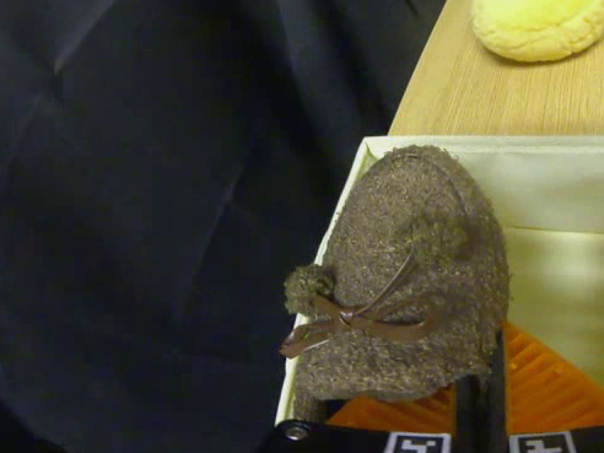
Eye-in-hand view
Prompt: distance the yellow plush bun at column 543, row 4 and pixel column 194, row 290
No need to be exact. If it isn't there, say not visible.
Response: 79 cm

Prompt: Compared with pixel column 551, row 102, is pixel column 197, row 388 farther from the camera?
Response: yes

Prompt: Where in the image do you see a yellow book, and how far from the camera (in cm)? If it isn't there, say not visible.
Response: not visible

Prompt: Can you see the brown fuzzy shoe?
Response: yes

